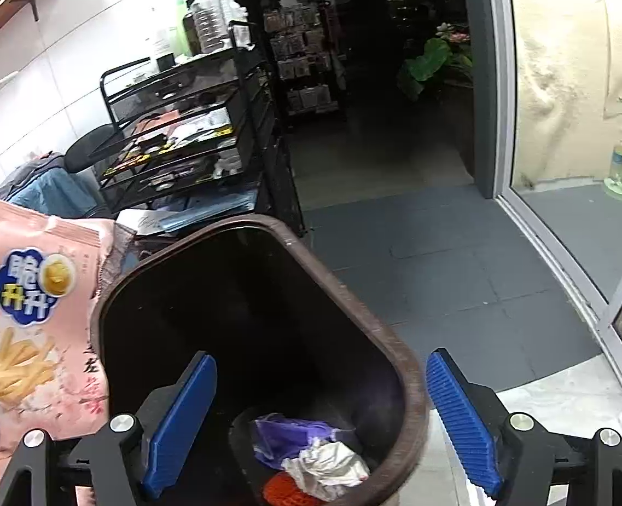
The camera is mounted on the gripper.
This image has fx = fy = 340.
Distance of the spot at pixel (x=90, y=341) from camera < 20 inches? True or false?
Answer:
True
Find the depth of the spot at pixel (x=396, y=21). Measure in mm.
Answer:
2761 millimetres
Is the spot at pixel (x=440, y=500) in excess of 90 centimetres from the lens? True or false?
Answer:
False
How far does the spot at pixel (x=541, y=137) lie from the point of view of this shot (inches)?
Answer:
44.7 inches
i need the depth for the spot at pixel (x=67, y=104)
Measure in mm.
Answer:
1050 millimetres
